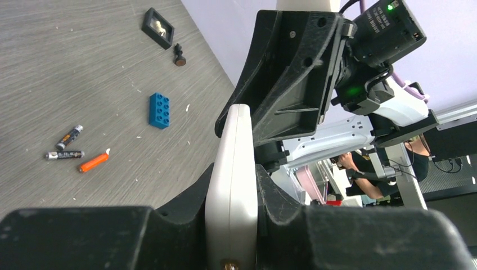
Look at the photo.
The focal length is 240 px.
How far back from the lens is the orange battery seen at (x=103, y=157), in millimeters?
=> Approximately 348 millimeters
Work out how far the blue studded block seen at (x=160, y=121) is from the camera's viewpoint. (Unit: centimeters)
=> Approximately 45.2 centimeters
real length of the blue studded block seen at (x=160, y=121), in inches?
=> Approximately 2.6 inches
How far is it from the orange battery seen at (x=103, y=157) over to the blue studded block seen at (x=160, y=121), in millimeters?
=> Approximately 128 millimeters
